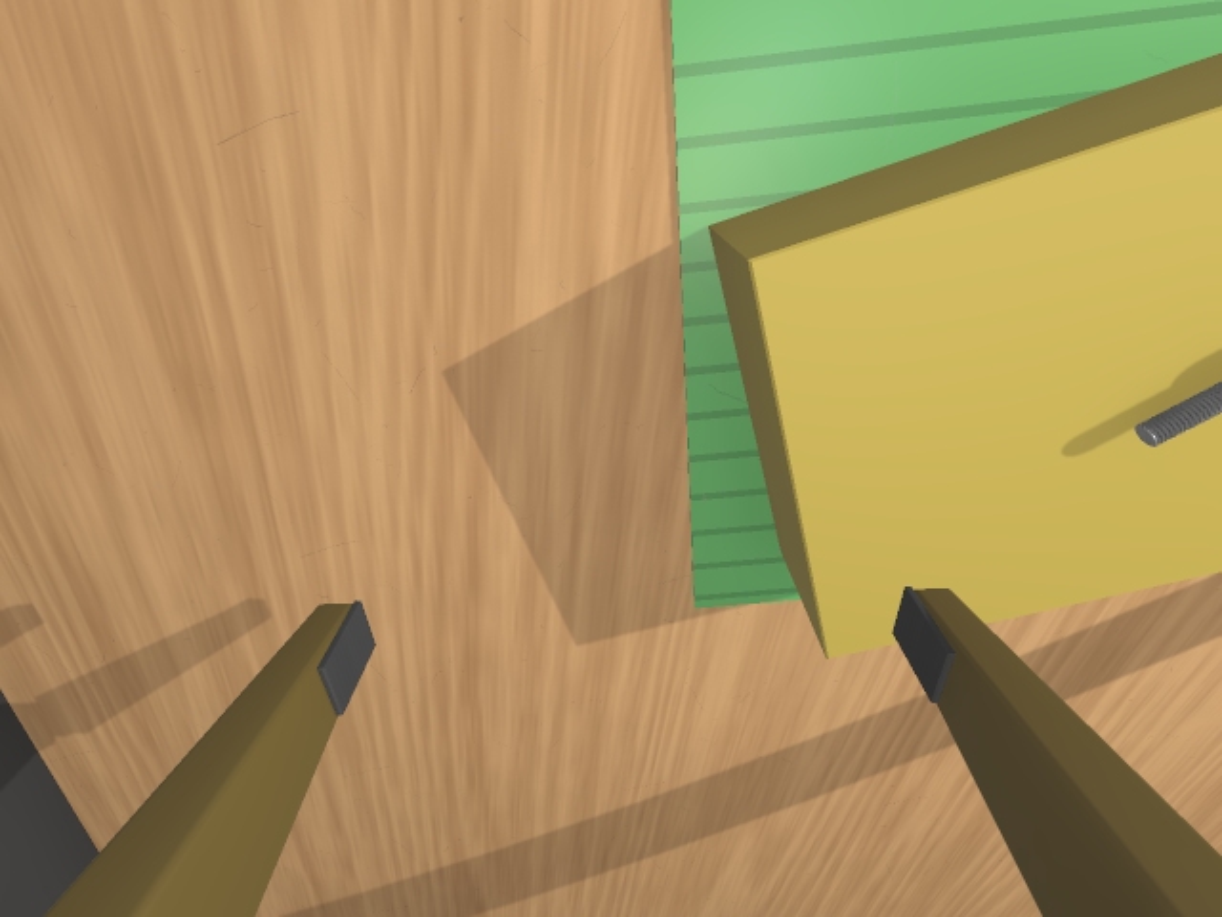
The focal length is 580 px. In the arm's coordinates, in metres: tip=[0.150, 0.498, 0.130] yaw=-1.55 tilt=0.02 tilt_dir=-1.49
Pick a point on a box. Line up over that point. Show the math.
Box: at (991, 362)
Going straight down, the gripper lands at: (616, 357)
Offset right in the picture ~ 0.108 m
Offset up in the picture ~ 0.019 m
Picture right, in the arm's axes = (cos(yaw), sin(yaw)) = (cos(-1.55), sin(-1.55)) = (0.021, -1.000)
Picture up, in the arm's axes = (-sin(yaw), cos(yaw)) = (1.000, 0.021)
Move = offset right * picture right + offset up * picture up = 0.108 * (0.021, -1.000) + 0.019 * (1.000, 0.021) = (0.021, -0.108) m
Target = tip + move = (0.150, 0.498) + (0.021, -0.108) = (0.171, 0.390) m
Distance to move = sqrt(0.021**2 + (-0.108)**2) = 0.110 m
Lined up before the move (within 0.02 m)? 0.110 >= 0.02, so no
